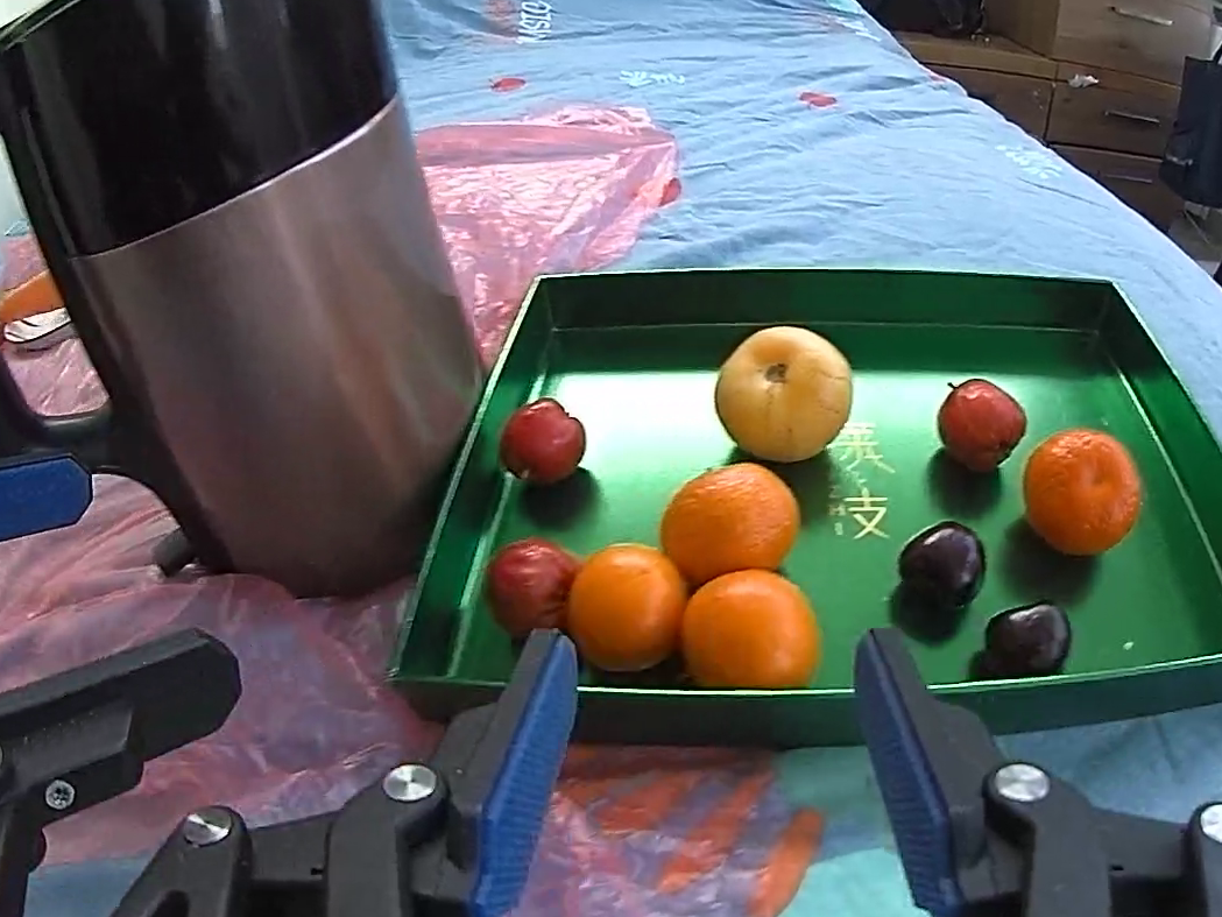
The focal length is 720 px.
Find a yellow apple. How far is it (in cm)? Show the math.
Location: (783, 389)
Edge pixels: (741, 447), (826, 340)
Apparent span = sqrt((826 - 741)**2 + (447 - 340)**2) = 137 px
Real span ~ 5.1 cm
Depth = focal length * real span / apparent span = 720 * 5.1 / 137 = 26.8 cm
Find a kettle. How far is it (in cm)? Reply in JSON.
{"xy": [200, 126], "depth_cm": 13.4}
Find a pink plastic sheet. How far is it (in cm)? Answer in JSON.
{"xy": [504, 190], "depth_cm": 47.1}
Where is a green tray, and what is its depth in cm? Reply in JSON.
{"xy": [1191, 615], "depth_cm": 21.9}
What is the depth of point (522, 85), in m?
0.729
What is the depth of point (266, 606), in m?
0.215
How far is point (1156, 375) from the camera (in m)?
0.284
